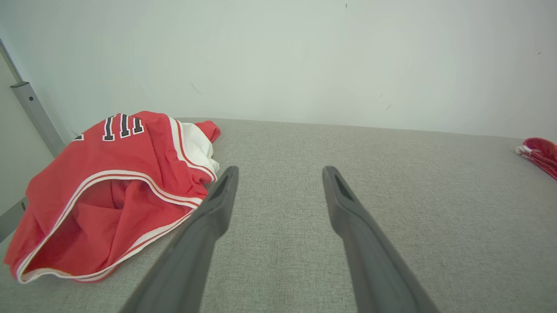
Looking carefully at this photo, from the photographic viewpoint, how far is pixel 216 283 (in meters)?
0.19

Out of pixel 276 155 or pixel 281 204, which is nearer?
pixel 281 204

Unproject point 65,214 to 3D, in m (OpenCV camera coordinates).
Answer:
(-0.195, 0.061, 0.189)

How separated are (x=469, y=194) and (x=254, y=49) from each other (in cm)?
52.6

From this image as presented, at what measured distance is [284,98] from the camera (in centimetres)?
61.1

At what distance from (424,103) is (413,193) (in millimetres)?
452

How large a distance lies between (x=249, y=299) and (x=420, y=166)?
0.31 meters

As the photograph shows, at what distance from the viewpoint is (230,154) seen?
13.31 inches

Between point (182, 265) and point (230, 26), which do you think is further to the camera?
point (230, 26)

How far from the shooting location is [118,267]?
196mm

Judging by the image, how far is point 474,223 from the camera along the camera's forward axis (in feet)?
0.81

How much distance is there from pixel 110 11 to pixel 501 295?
0.85 m

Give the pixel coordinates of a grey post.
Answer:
(35, 116)

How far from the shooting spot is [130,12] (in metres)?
0.51

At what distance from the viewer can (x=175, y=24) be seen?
1.708 ft

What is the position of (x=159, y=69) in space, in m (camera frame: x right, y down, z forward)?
(-0.321, -0.218, 0.579)

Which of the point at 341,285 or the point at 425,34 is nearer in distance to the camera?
the point at 341,285

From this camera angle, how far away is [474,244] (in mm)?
226

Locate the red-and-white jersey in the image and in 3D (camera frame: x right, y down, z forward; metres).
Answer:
(113, 191), at (-0.176, 0.045, 0.226)
